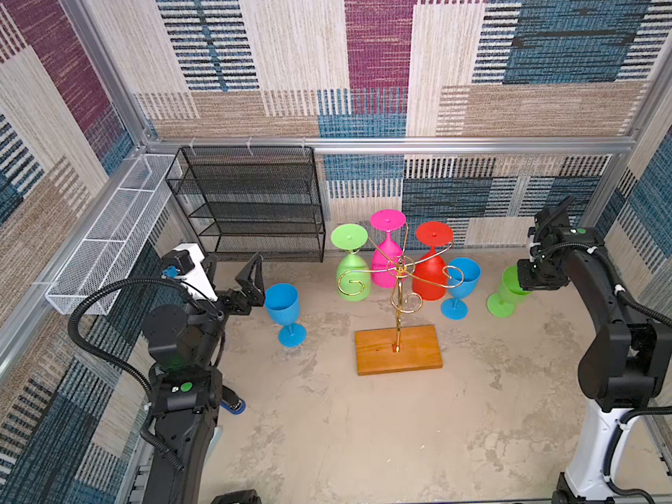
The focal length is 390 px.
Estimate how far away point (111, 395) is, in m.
0.829
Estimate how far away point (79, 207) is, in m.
0.755
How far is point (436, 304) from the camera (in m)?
1.089
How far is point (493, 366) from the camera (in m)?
0.973
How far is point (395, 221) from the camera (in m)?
0.816
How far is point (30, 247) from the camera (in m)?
0.643
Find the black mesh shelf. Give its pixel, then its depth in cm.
(241, 199), 110.5 cm
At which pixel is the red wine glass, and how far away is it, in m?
(430, 275), 0.840 m
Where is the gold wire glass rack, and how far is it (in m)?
(350, 280), 0.841 m
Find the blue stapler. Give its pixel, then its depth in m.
(230, 400), 0.875 m
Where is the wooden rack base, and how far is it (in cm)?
(390, 349), 98.9 cm
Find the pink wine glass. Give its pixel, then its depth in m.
(388, 263), 0.768 m
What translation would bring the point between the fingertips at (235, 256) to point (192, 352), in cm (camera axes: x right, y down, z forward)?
-1.0, 14.7, -13.6
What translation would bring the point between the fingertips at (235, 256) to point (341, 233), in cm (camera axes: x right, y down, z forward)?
17.8, -5.8, 11.7
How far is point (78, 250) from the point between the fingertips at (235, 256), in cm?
29.3
